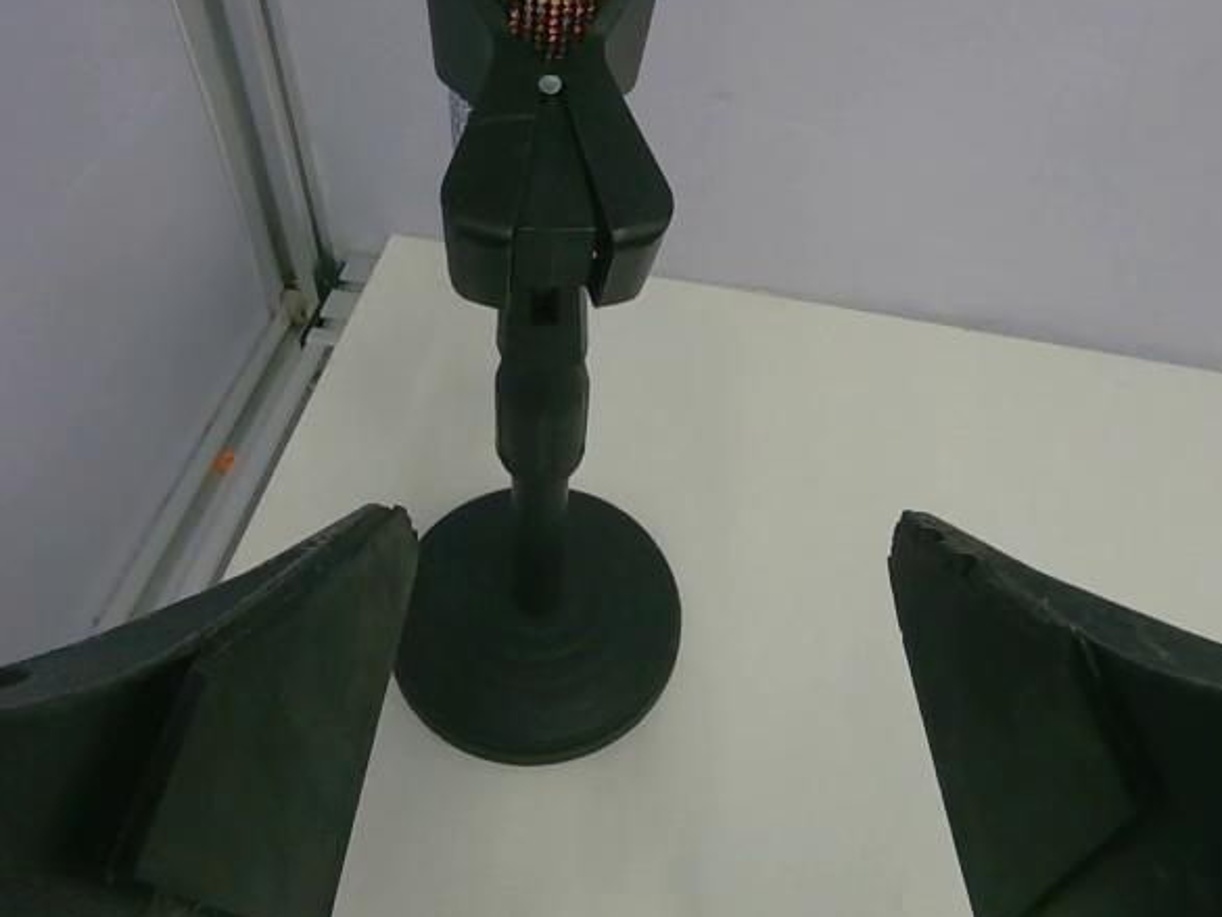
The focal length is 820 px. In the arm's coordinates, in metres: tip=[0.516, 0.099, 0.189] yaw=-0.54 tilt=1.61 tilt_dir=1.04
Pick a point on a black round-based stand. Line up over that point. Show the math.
Black round-based stand: at (512, 686)
Where the gripper would land: (597, 822)
Gap right in the image ≈ -0.033 m
Gap up in the image ≈ 0.040 m
Image right, in the arm's axes = (cos(yaw), sin(yaw)) = (cos(-0.54), sin(-0.54)) = (0.858, -0.514)
Image up, in the arm's axes = (-sin(yaw), cos(yaw)) = (0.514, 0.858)
Move = gap right * image right + gap up * image up = -0.033 * (0.858, -0.514) + 0.040 * (0.514, 0.858) = (-0.008, 0.051) m
Goal = tip + move = (0.516, 0.099) + (-0.008, 0.051) = (0.508, 0.150) m
Distance to move = sqrt((-0.008)^2 + 0.051^2) = 0.052 m
Lined up before moving (within 0.02 m)? 0.052 >= 0.02, so no
